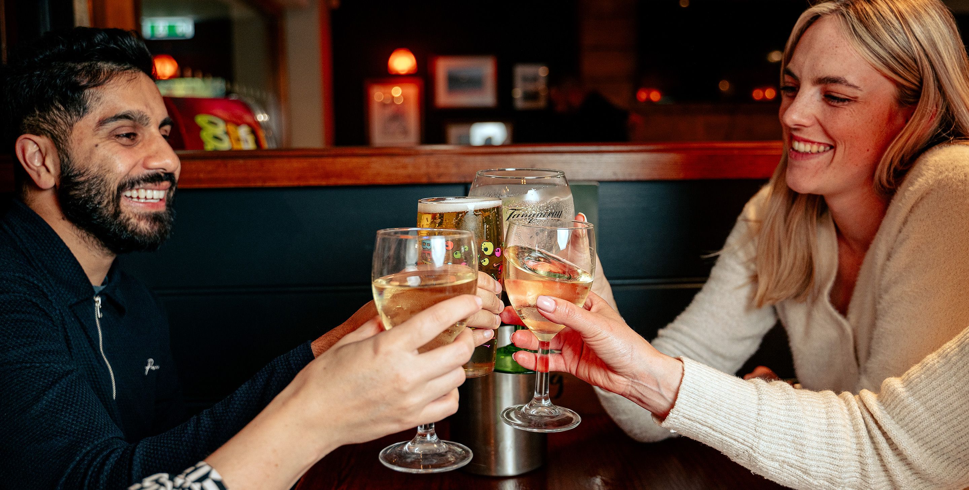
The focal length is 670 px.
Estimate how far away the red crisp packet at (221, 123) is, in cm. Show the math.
Edge pixels: (169, 134), (265, 136)
Real span ≈ 29.4 cm
Span in the image = √((265 - 169)² + (136 - 134)²) = 96 px
Distance from the camera = focal length · real span / span in the image = 670 · 29.4 / 96 = 205.2 cm
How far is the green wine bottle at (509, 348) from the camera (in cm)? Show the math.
Edge pixels: (513, 325), (513, 373)
Real span ≈ 7.2 cm
Span in the image = 373 - 325 = 48 px
Distance from the camera = focal length · real span / span in the image = 670 · 7.2 / 48 = 100.5 cm
